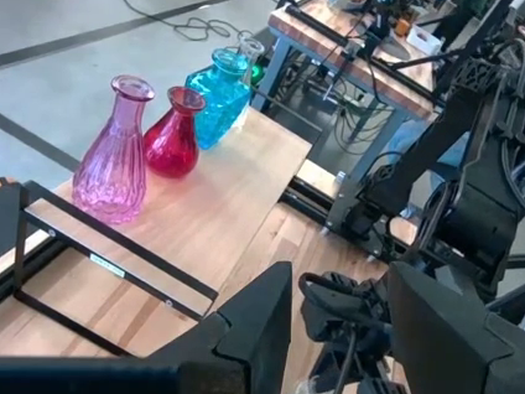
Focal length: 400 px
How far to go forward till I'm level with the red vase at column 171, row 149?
Only counting the approach direction, the red vase at column 171, row 149 is forward of the fingertip plane by 36.9 cm.
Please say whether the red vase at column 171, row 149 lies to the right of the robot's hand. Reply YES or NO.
NO
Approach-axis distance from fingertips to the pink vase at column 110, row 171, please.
Only counting the approach direction, the pink vase at column 110, row 171 is forward of the fingertip plane by 27.4 cm.
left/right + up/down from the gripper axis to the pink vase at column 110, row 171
In gripper coordinates, pointing the fingers straight at the pink vase at column 110, row 171 calls for a shift of 20.1 cm left and 4.0 cm down.
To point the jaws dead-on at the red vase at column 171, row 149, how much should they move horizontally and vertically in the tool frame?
Aligning the claw with the red vase at column 171, row 149 in gripper coordinates takes 17.4 cm left and 3.8 cm down.
